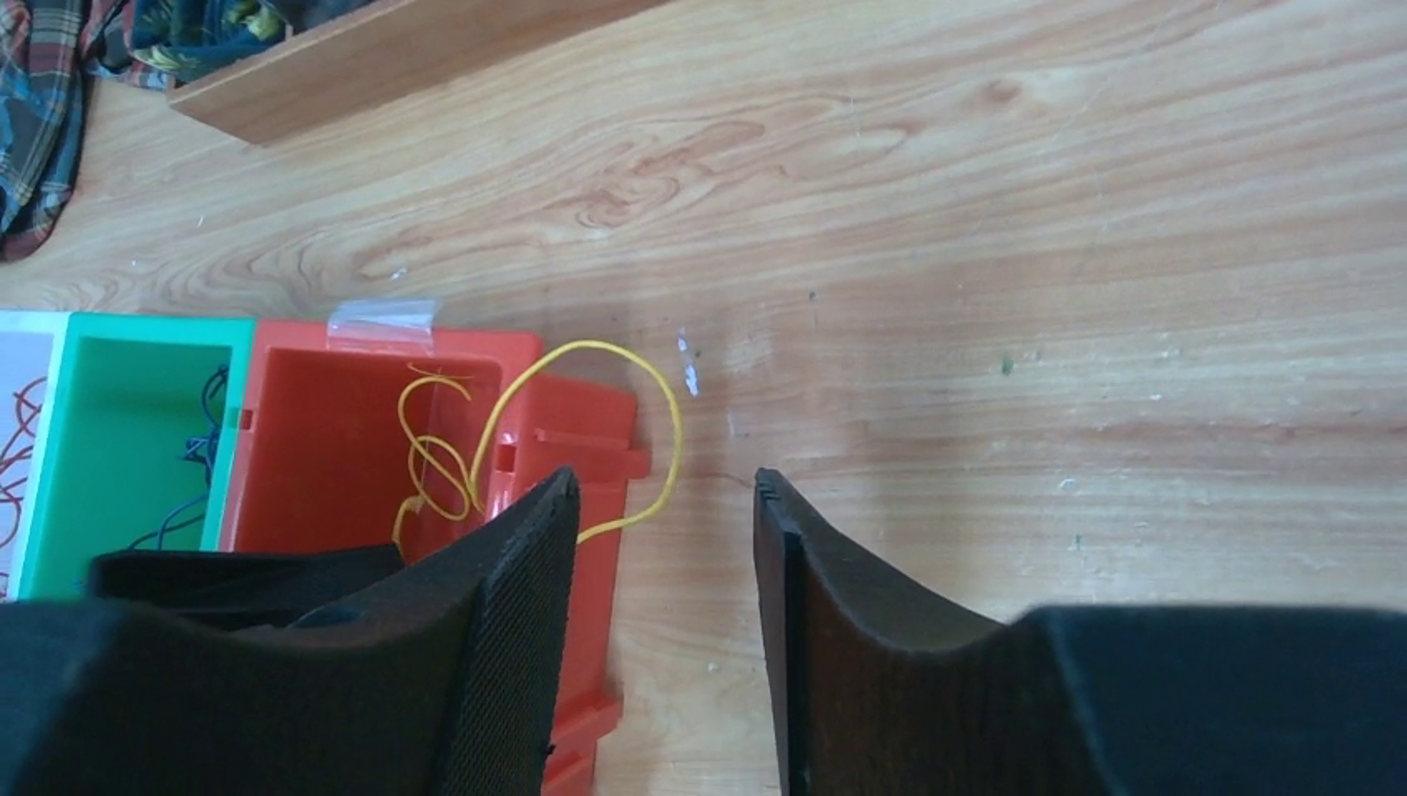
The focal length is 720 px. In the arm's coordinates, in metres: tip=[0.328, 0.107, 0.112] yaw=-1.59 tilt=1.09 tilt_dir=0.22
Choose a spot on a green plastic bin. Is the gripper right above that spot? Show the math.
Green plastic bin: pixel (138, 364)
Spot straight below the gripper: (803, 498)
Offset right in the picture ~ -0.275 m
Offset up in the picture ~ 0.058 m
Picture right, in the arm's axes = (cos(yaw), sin(yaw)) = (cos(-1.59), sin(-1.59)) = (-0.019, -1.000)
Picture up, in the arm's axes = (-sin(yaw), cos(yaw)) = (1.000, -0.019)
Move = offset right * picture right + offset up * picture up = -0.275 * (-0.019, -1.000) + 0.058 * (1.000, -0.019) = (0.063, 0.274) m
Target = tip + move = (0.328, 0.107) + (0.063, 0.274) = (0.391, 0.381) m
Distance to move = sqrt(0.063**2 + 0.274**2) = 0.281 m
Lined up (within 0.02 m)? 0.281 >= 0.02, so no
